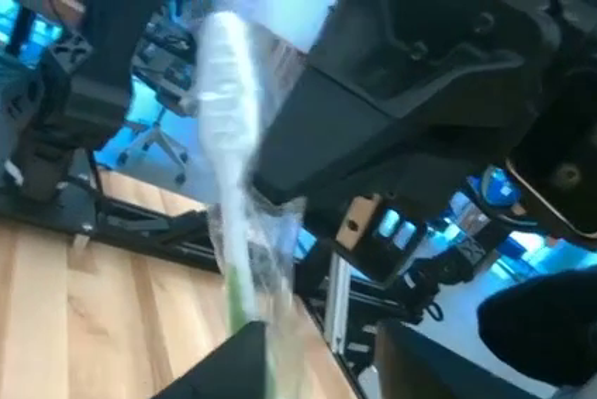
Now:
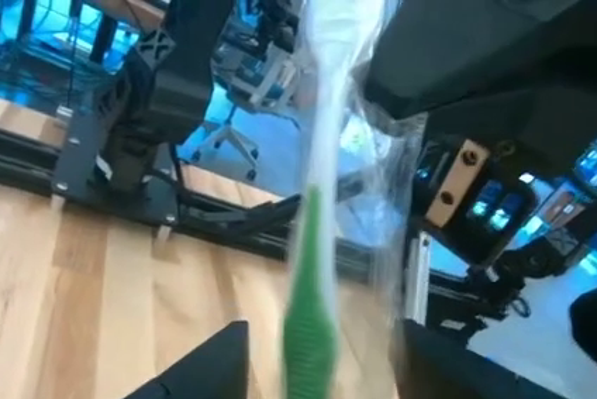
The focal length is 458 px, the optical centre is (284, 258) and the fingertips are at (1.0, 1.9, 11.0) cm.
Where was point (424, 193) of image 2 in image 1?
[334, 218]
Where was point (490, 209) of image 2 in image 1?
[392, 232]
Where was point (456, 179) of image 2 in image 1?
[359, 210]
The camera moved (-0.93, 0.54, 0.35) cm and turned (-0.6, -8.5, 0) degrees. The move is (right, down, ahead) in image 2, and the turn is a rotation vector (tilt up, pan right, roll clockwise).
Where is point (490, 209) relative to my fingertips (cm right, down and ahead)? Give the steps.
Same point in image 1: (392, 232)
Lens distortion: small, but there's too little parallax to triangulate reliably
Depth by eye ≈ 17.2 cm
Right of the camera = (x - centre x) · depth / focal length = (490 - 284) · 17.2 / 458 = 7.7 cm
Down from the camera = (y - centre y) · depth / focal length = (209 - 258) · 17.2 / 458 = -1.8 cm
From the fingertips = (right, down, depth) - fingertips = (7.7, -1.8, 17.2) - (1.0, 1.9, 11.0) = (6.7, -3.7, 6.2) cm
Is that point where the fingertips would close? no
